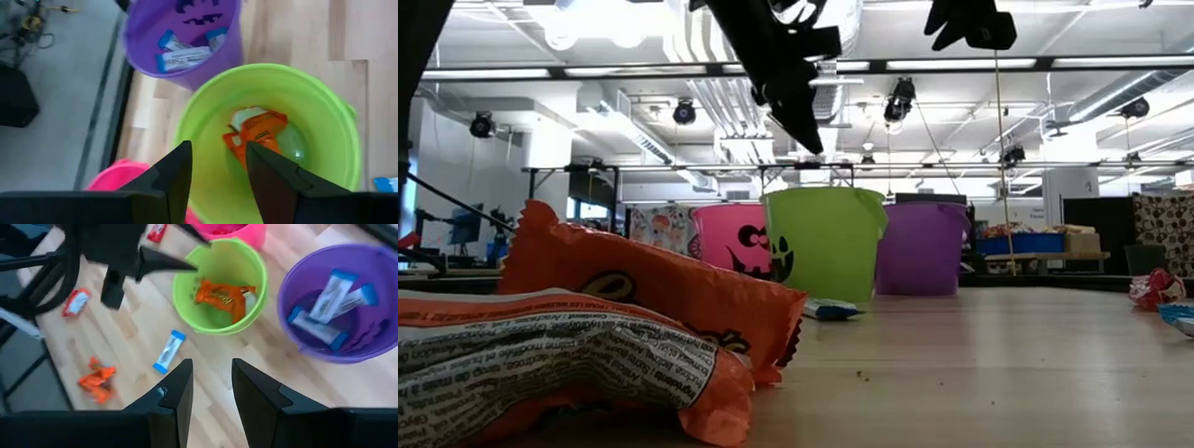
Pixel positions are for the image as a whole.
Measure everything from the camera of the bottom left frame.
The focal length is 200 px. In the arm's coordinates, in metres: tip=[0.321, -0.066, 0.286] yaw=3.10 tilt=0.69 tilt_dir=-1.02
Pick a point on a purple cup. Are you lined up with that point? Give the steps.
Purple cup: pixel (368, 269)
Going straight down, the gripper lands at: (270, 374)
Gap right in the image ≈ 0.140 m
Gap up in the image ≈ 0.136 m
Image right, in the arm's axes = (cos(yaw), sin(yaw)) = (cos(3.10), sin(3.10)) = (-0.999, 0.042)
Image up, in the arm's axes = (-sin(yaw), cos(yaw)) = (-0.042, -0.999)
Move = gap right × image right + gap up × image up = 0.140 × (-0.999, 0.042) + 0.136 × (-0.042, -0.999) = (-0.146, -0.130) m
Goal = tip + move = (0.321, -0.066) + (-0.146, -0.130) = (0.175, -0.196) m
Distance to move = √((-0.146)² + (-0.130)²) = 0.195 m
Lined up (within 0.02 m)? 0.195 ≥ 0.02, so no
